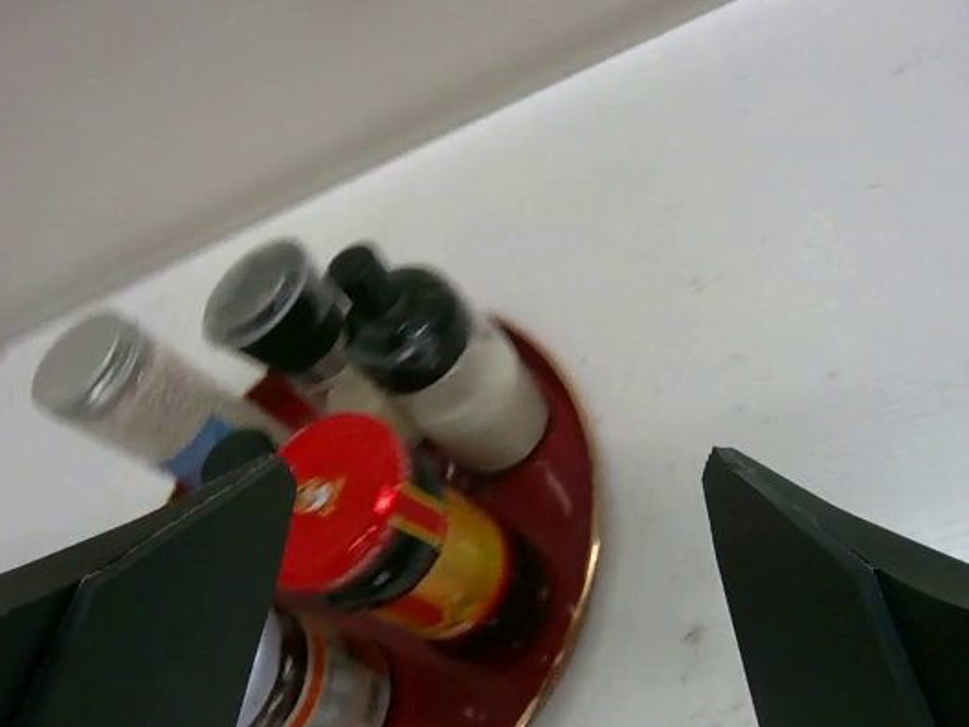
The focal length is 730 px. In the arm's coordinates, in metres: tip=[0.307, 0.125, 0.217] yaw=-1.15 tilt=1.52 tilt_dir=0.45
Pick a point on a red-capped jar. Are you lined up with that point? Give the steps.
Red-capped jar: at (389, 542)
Where the gripper would land if lowered vertically: (732, 684)
Gap right in the picture ≈ -0.078 m
Gap up in the picture ≈ 0.027 m
Picture right, in the arm's axes = (cos(yaw), sin(yaw)) = (cos(-1.15), sin(-1.15)) = (0.408, -0.913)
Picture up, in the arm's axes = (-sin(yaw), cos(yaw)) = (0.913, 0.408)
Move = gap right * picture right + gap up * picture up = -0.078 * (0.408, -0.913) + 0.027 * (0.913, 0.408) = (-0.007, 0.082) m
New position = tip + move = (0.307, 0.125) + (-0.007, 0.082) = (0.300, 0.207) m
Length of the move = sqrt((-0.007)^2 + 0.082^2) = 0.082 m
Lined up (within 0.02 m)? 0.082 >= 0.02, so no
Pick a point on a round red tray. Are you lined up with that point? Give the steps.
Round red tray: at (457, 716)
Where the gripper would land if lowered vertically: (732, 684)
Gap right in the picture ≈ -0.124 m
Gap up in the picture ≈ 0.000 m
Picture right, in the arm's axes = (cos(yaw), sin(yaw)) = (cos(-1.15), sin(-1.15)) = (0.408, -0.913)
Picture up, in the arm's axes = (-sin(yaw), cos(yaw)) = (0.913, 0.408)
Move = gap right * picture right + gap up * picture up = -0.124 * (0.408, -0.913) + 0.000 * (0.913, 0.408) = (-0.051, 0.113) m
New position = tip + move = (0.307, 0.125) + (-0.051, 0.113) = (0.256, 0.238) m
Length of the move = sqrt((-0.051)^2 + 0.113^2) = 0.124 m
Lined up (within 0.02 m)? 0.124 >= 0.02, so no
